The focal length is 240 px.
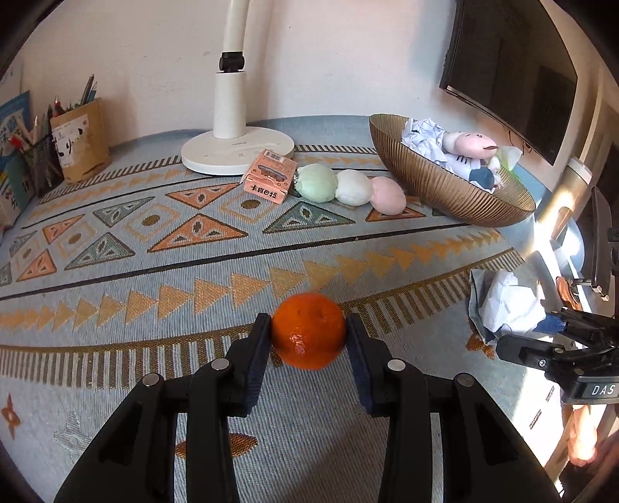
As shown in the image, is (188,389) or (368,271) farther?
(368,271)

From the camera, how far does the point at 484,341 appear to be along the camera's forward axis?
0.466 feet

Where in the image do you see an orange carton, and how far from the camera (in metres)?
(269,182), 0.206 metres

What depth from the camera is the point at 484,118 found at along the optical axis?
1.501ft

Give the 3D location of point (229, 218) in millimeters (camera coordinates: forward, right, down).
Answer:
(200, -68, -36)

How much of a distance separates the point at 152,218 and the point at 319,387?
7.90 inches

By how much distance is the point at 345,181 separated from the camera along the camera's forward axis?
22.1cm

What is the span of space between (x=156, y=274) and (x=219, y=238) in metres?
0.058

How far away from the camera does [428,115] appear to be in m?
0.430

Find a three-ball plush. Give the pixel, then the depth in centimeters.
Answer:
(350,188), 21.7 centimeters

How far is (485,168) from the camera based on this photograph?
0.216 meters

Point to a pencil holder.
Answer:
(79, 141)

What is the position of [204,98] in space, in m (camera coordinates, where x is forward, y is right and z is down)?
(0.295, -0.166, -0.258)

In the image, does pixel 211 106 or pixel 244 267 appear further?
pixel 211 106

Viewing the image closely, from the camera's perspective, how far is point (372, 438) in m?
0.096

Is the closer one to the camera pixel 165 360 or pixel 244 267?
pixel 165 360

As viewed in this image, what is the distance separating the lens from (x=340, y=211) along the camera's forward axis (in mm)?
228

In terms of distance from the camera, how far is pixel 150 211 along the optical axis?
0.637 ft

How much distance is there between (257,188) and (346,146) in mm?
224

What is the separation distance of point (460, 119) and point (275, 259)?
24.82 inches
